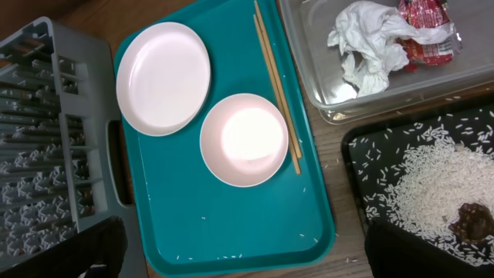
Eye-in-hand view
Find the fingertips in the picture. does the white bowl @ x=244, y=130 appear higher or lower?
Higher.
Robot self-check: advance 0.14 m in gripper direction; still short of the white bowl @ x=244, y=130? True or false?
True.
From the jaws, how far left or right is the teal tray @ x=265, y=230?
0.027 m right.
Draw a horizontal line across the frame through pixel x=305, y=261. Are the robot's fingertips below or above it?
Above.
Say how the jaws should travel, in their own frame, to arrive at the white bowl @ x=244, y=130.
0.003 m left, 0.071 m down, 0.265 m forward.
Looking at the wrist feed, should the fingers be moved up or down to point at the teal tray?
Down.
